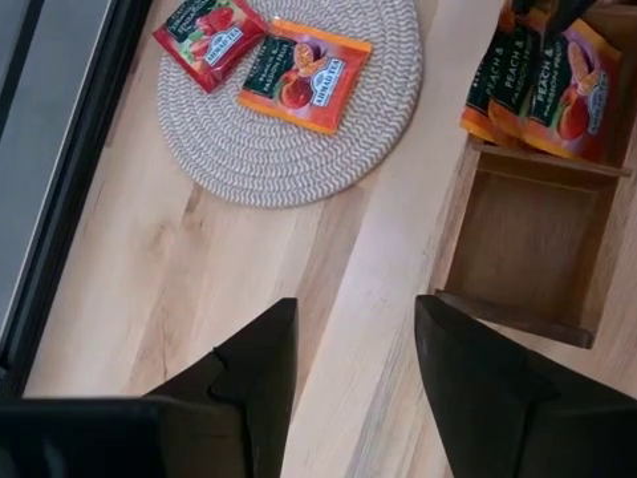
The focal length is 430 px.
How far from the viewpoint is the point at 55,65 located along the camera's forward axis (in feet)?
5.047

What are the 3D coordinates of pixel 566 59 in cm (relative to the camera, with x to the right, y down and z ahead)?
(11.9, -8.7, 20.5)

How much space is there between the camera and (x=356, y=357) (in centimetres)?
27.3

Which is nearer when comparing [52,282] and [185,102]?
[185,102]

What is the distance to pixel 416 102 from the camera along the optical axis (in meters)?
0.275

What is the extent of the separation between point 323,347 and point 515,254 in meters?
0.131

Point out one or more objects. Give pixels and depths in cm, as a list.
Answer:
- tray (530,252): 24.2 cm
- red sachet (209,32): 31.2 cm
- round woven mat (278,146): 29.5 cm
- orange sachet (305,67): 28.7 cm

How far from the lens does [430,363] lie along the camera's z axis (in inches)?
3.65

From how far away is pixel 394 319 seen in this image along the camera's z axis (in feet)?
0.879

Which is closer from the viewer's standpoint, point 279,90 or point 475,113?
point 475,113

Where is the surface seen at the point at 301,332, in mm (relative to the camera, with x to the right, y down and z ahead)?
(-11, 62, 285)

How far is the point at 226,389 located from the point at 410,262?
0.716ft

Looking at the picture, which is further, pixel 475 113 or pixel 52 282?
pixel 52 282

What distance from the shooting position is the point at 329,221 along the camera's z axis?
0.286 m

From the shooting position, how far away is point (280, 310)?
0.316 feet

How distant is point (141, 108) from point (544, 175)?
29.4 centimetres

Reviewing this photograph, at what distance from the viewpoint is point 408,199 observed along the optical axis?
10.70 inches

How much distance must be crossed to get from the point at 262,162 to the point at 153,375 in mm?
176
